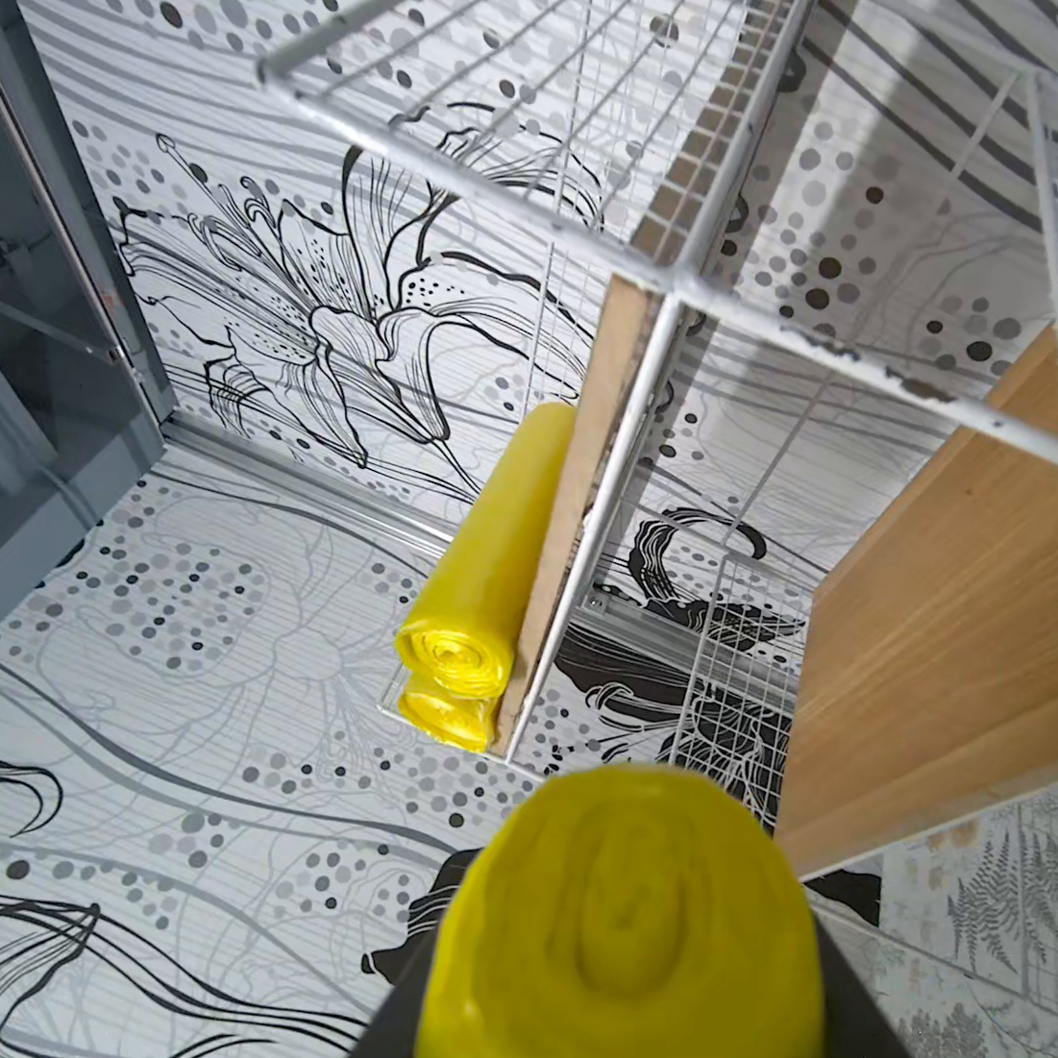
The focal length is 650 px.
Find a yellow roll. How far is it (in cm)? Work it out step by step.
Position in the image: (626, 971)
Opposite edges: (436, 950), (816, 950)
Apparent size = 816 − 436 = 380 px
Real size ≈ 4.2 cm
Depth = focal length × real size ÷ apparent size = 650 × 4.2 ÷ 380 = 7.2 cm
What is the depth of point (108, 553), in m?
0.699
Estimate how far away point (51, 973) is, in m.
0.530
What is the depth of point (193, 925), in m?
0.568
